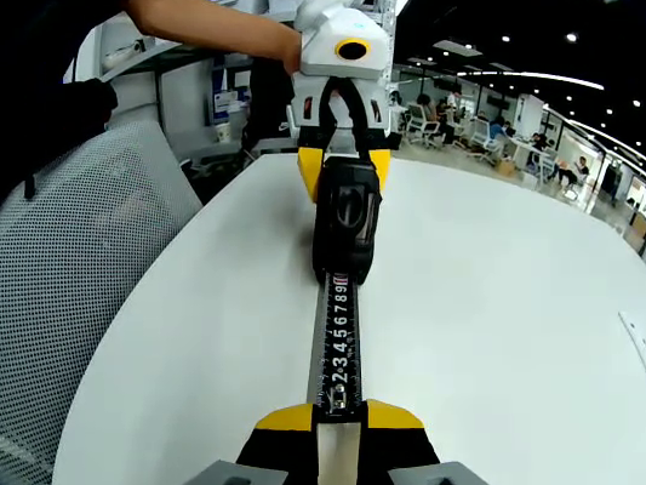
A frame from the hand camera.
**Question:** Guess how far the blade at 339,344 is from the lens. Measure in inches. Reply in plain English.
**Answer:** From where the picture was taken, the blade at 339,344 is about 5.4 in away.

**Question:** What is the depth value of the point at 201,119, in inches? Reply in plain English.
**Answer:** From the viewpoint of this photo, the point at 201,119 is 84.9 in away.

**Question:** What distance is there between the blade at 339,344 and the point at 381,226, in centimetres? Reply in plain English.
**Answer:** Measured in 3D, the distance from the blade at 339,344 to the point at 381,226 is 16.6 cm.

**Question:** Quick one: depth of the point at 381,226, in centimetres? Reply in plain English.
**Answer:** The range from the camera to the point at 381,226 is 27.4 cm.

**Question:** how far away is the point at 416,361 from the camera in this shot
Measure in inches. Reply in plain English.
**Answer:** From the viewpoint of this photo, the point at 416,361 is 5.5 in away.

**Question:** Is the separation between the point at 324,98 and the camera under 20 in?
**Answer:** yep

